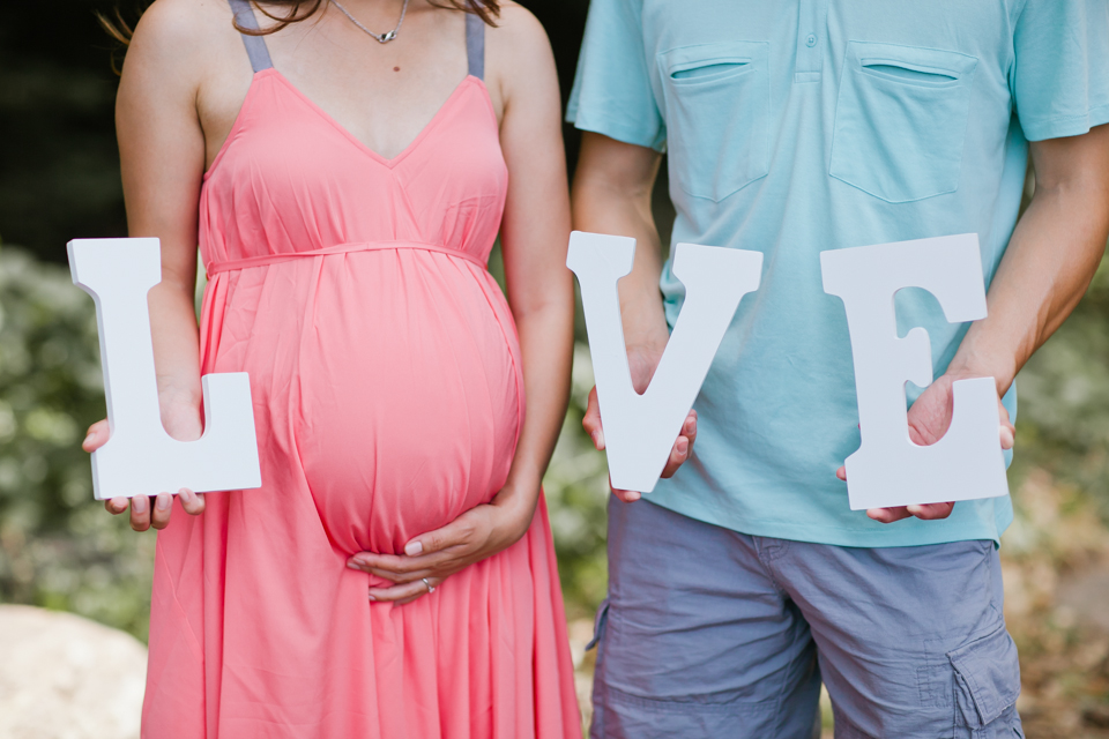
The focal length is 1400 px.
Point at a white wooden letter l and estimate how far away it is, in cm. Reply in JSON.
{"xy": [140, 392], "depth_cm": 120.0}
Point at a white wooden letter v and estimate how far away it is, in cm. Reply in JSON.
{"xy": [679, 360], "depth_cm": 125.6}
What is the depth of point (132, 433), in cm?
119.8
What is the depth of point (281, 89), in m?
1.299
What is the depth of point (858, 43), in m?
1.291
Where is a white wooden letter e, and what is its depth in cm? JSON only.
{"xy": [913, 363], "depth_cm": 121.2}
